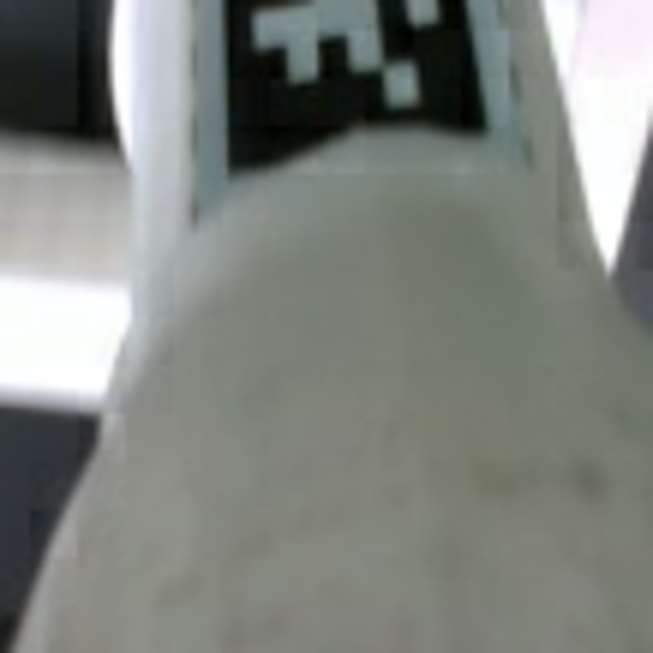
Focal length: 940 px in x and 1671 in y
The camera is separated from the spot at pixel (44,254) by 213 mm.
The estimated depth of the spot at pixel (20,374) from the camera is 219 mm.
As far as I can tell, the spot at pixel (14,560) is 289 mm from the camera.
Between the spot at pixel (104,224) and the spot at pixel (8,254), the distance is 22 mm.
